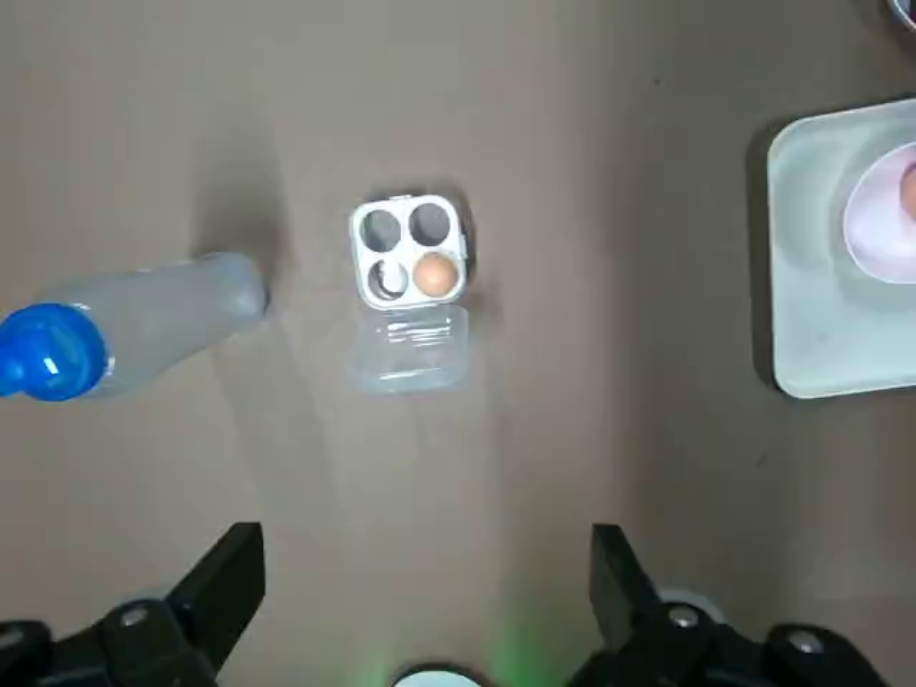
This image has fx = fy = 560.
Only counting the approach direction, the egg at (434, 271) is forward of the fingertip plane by 0.371 m.
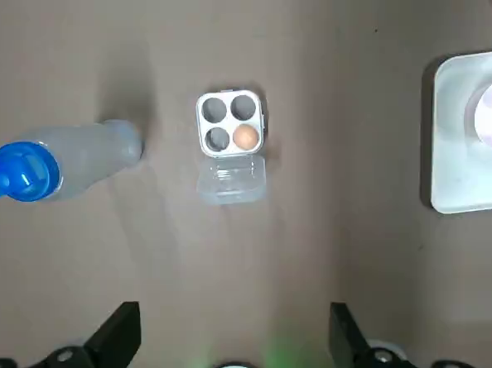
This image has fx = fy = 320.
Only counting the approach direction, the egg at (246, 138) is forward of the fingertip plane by 0.372 m.
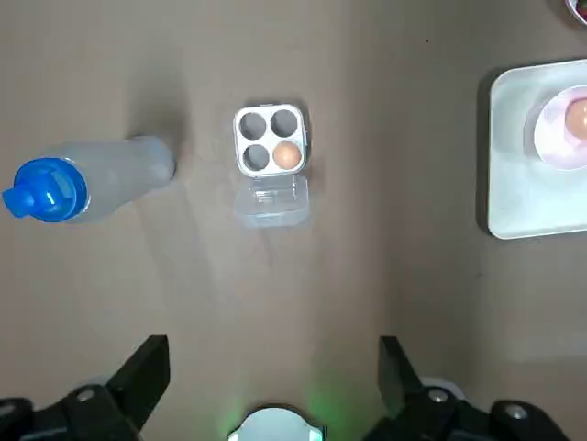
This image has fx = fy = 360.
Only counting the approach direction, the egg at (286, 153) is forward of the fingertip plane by 0.384 m.
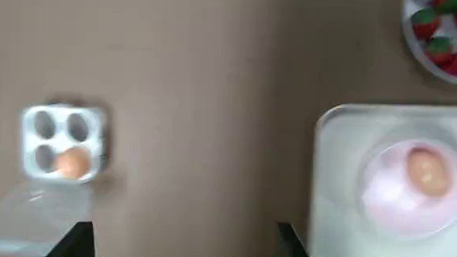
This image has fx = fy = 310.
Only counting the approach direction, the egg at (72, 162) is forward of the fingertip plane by 0.239 m.
